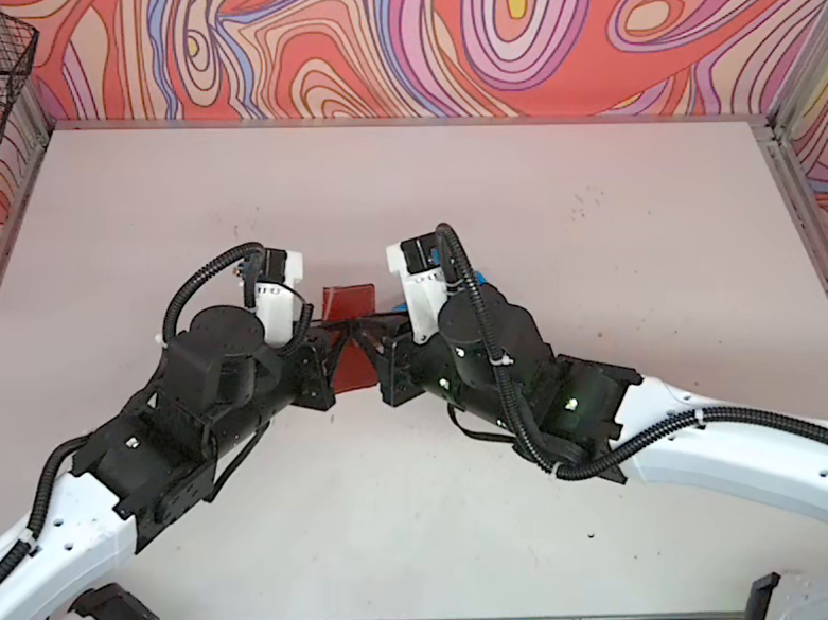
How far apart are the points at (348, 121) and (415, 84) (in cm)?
12.8
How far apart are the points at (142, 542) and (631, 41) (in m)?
0.969
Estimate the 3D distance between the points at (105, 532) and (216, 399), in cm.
11.6
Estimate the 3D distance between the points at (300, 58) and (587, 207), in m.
0.488
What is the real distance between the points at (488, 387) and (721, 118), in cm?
88.9
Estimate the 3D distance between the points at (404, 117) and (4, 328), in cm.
66.5
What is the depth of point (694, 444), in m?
0.521
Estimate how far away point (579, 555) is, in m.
0.826
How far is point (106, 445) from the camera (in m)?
0.561
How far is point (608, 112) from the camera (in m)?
1.285
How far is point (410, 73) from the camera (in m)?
1.221
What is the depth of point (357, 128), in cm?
128.5
